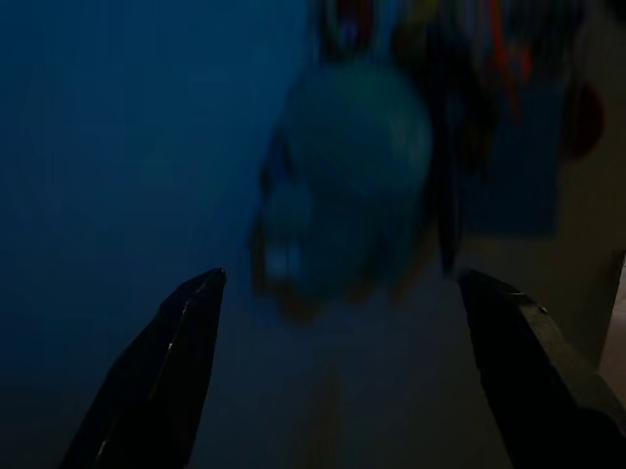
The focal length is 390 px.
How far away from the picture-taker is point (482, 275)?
9.8 cm

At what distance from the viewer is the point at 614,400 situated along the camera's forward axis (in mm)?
62

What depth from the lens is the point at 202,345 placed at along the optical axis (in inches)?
3.53

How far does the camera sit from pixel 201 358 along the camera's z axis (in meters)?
0.088

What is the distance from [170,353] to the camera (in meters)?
0.072

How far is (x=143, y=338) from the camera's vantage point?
76 mm

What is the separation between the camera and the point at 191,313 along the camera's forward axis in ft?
0.273

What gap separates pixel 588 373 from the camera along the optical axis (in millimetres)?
66
